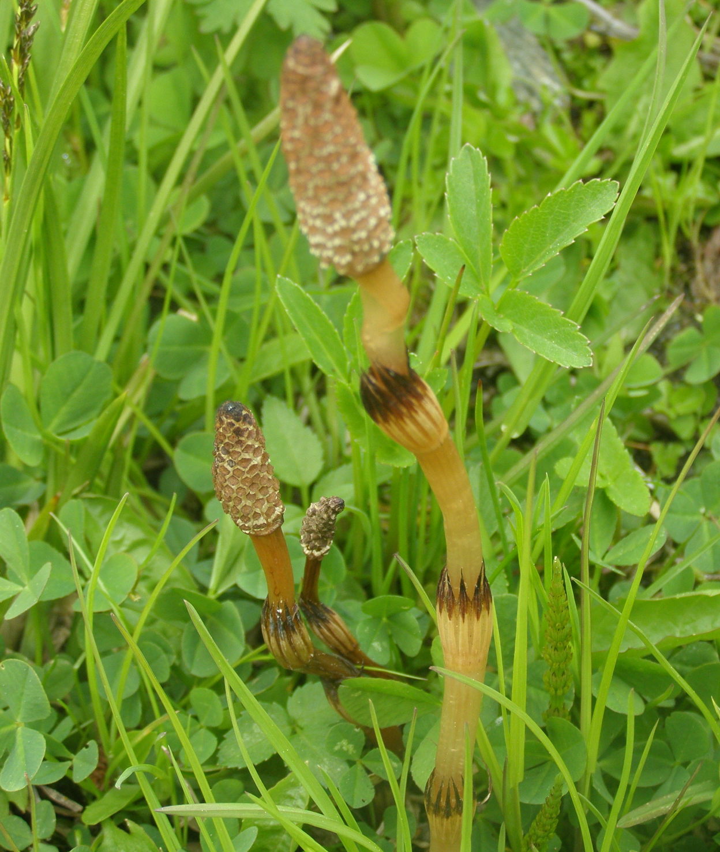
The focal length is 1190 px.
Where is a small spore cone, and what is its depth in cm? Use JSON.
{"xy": [331, 165], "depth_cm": 14.5}
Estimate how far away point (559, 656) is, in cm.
21.3
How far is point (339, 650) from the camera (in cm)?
21.7
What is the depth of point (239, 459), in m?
0.19
